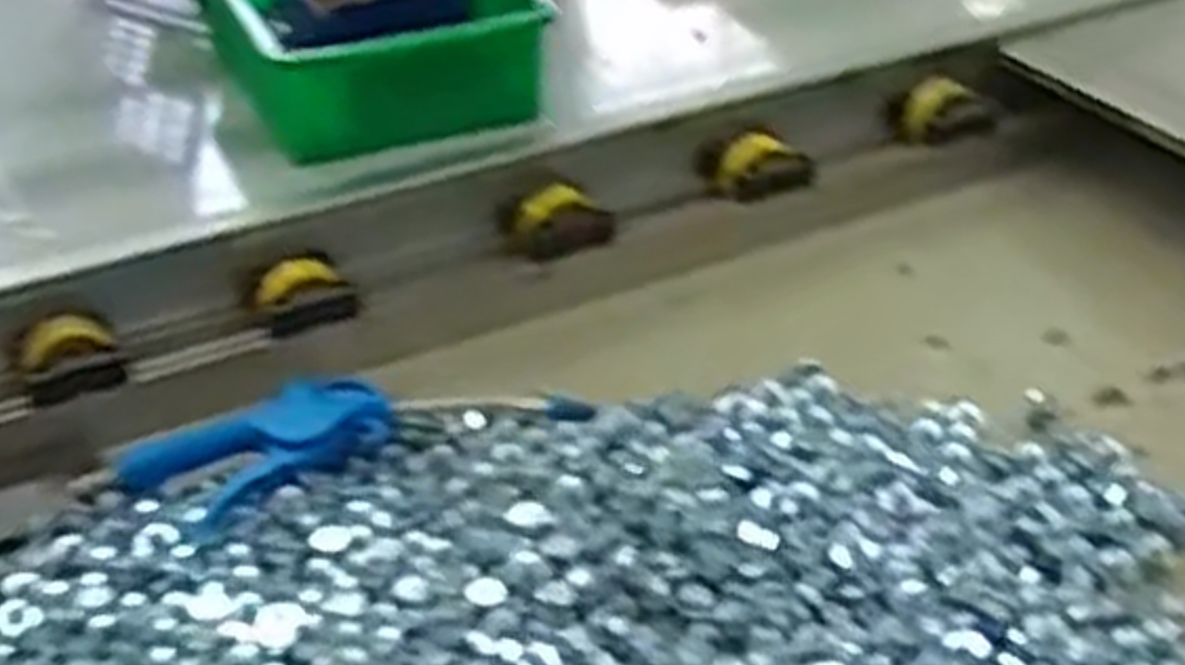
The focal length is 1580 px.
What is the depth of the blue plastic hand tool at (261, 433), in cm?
81.7
